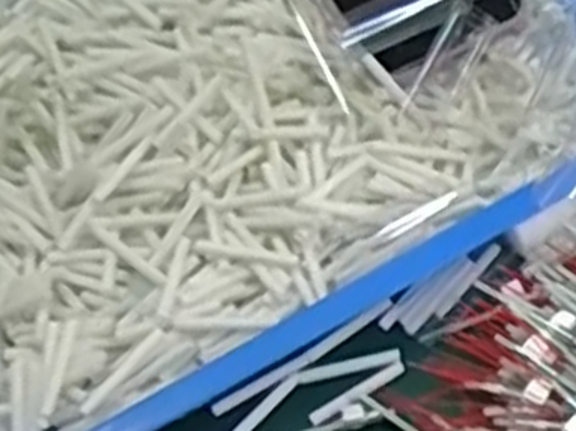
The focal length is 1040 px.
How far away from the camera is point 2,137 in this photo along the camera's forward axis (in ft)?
1.57

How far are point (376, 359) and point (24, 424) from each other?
13.0 cm

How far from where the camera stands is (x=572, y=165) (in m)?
0.41

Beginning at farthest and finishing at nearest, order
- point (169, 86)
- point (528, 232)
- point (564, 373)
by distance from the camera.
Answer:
point (169, 86) > point (528, 232) > point (564, 373)

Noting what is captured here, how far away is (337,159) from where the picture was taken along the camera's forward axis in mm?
434

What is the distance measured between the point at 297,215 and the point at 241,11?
10.5 centimetres

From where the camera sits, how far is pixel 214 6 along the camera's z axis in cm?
46.5

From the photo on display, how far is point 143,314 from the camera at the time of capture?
0.42 meters

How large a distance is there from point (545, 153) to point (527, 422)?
119 mm

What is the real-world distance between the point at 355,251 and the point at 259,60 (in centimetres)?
8.9

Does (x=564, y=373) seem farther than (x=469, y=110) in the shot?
No

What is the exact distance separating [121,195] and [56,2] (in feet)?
0.33

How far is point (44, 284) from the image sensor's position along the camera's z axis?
0.44m

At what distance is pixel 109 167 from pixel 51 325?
67mm

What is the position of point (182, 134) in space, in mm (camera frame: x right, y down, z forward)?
(-41, -33, 448)

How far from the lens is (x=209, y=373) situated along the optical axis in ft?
1.29

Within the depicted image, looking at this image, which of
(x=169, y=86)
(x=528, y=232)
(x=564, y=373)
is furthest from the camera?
(x=169, y=86)

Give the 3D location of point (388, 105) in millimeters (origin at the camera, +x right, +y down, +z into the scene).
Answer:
(42, -46, 439)

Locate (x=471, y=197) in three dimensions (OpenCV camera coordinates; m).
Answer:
(0.074, -0.007, 0.421)

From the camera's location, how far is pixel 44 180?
456mm

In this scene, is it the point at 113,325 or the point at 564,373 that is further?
the point at 113,325

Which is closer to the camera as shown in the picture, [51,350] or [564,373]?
[564,373]

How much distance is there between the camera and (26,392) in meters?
0.41
